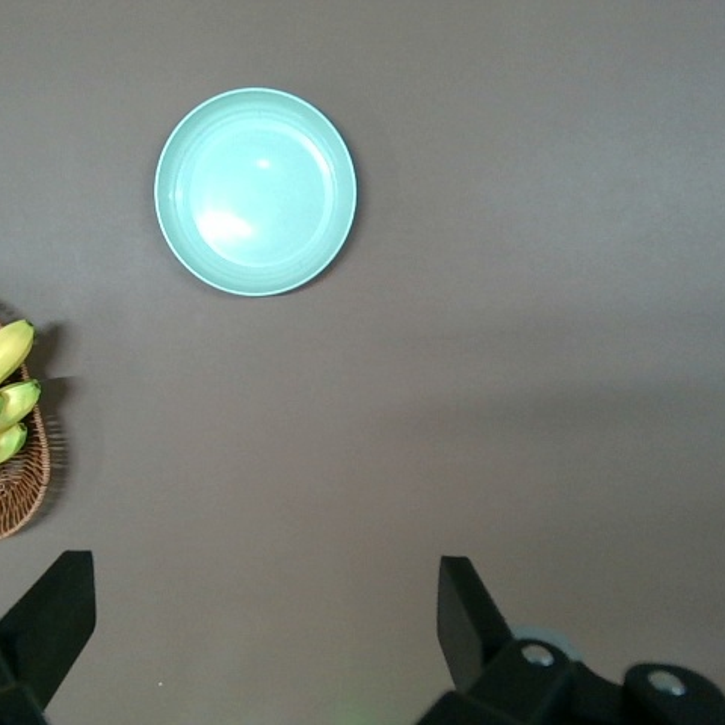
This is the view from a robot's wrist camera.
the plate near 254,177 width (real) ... 19.8 cm.
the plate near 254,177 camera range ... 58.8 cm.
